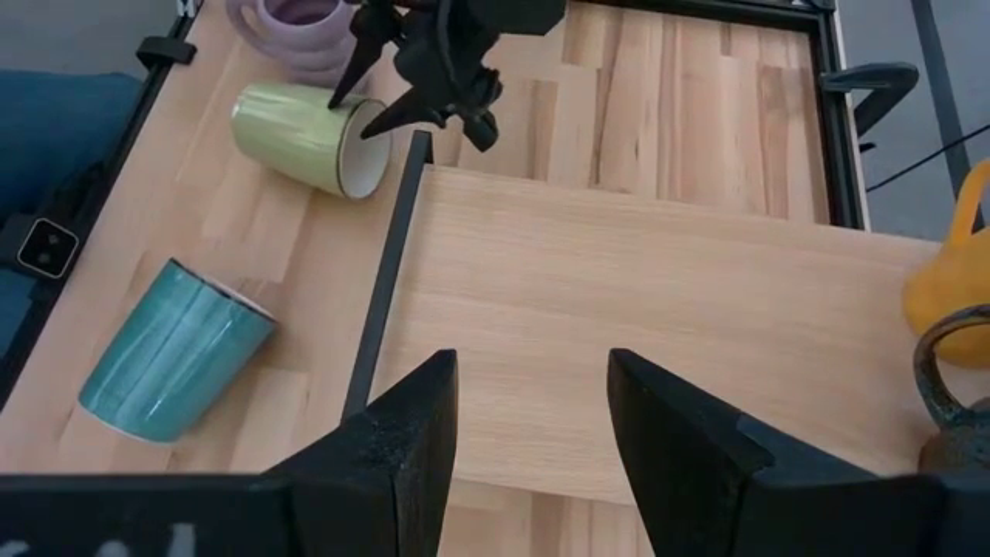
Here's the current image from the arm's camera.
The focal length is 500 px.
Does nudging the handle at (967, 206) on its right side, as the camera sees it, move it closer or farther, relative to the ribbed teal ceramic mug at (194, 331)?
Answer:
closer
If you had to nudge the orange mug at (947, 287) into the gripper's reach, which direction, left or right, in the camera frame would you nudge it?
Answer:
left
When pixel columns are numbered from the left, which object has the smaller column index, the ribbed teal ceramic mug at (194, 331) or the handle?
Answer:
the ribbed teal ceramic mug
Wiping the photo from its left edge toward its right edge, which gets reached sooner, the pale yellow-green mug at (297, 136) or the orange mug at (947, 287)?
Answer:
the pale yellow-green mug
